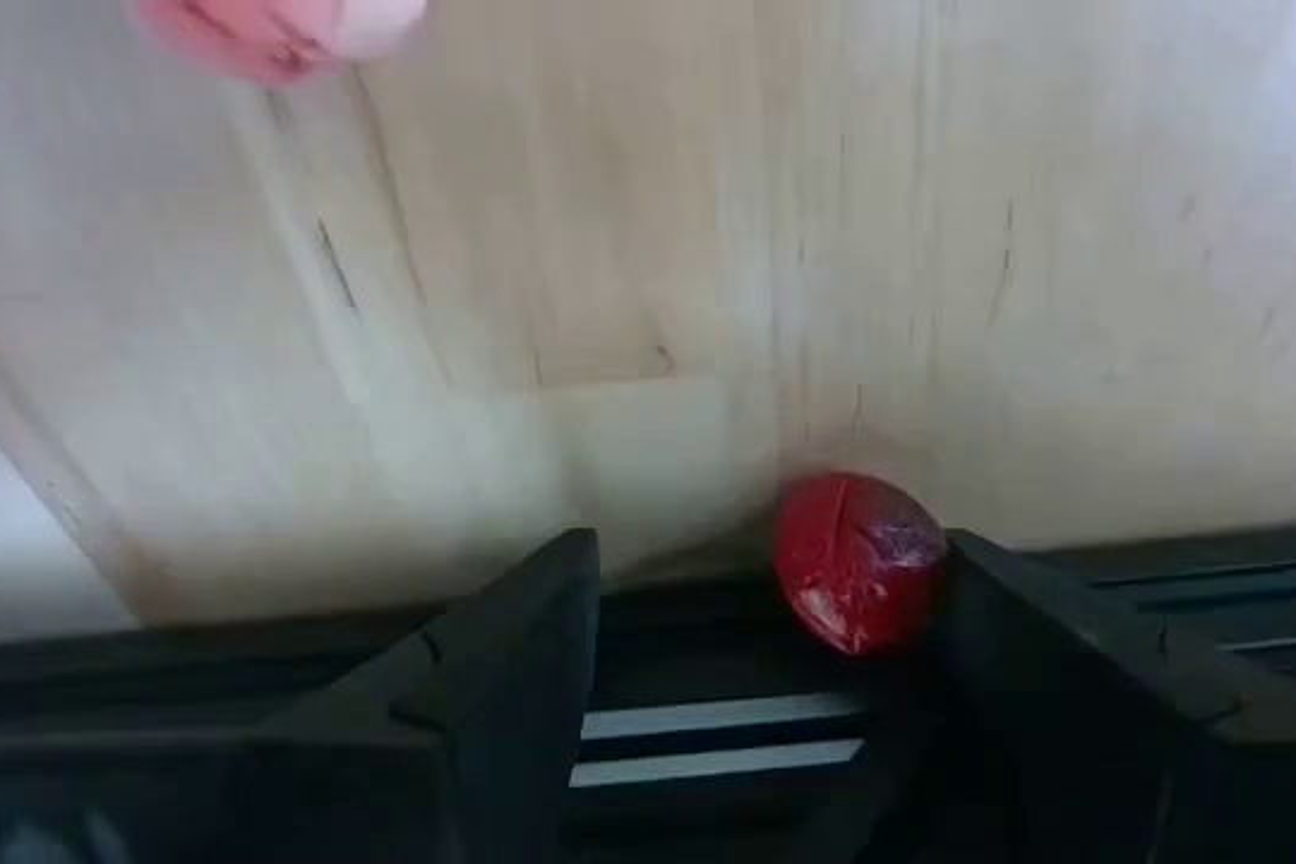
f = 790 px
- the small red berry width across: 0.8 inches
